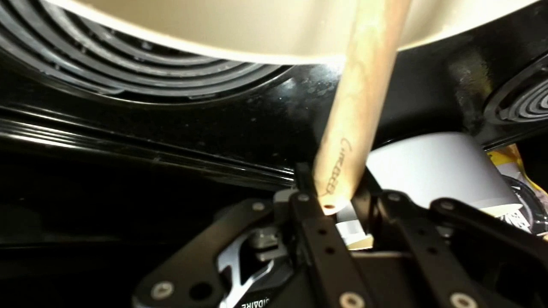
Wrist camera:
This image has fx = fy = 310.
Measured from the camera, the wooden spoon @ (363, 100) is 13.6 centimetres away.
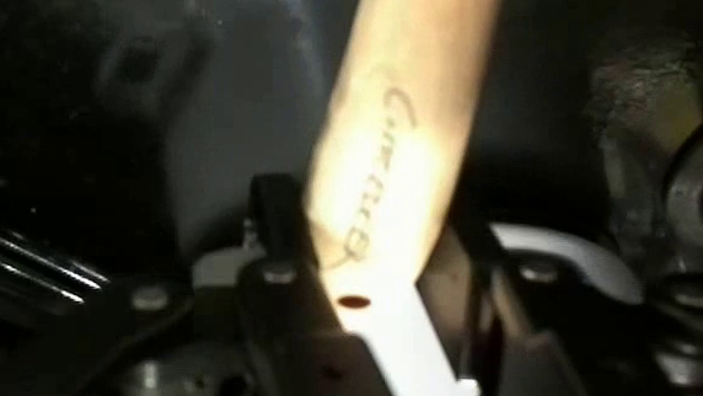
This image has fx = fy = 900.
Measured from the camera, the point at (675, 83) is 33.1 centimetres away.
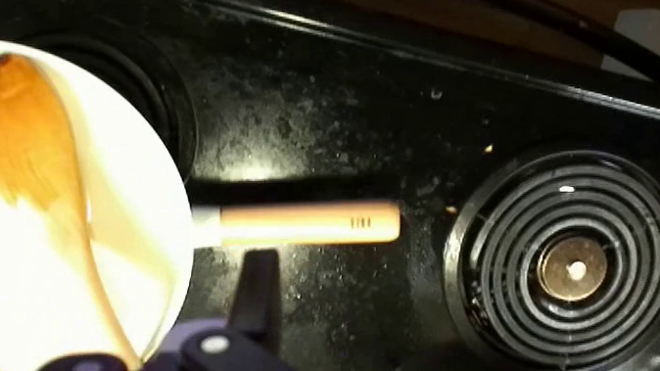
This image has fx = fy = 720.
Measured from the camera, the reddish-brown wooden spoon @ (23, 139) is 54.1 centimetres away.
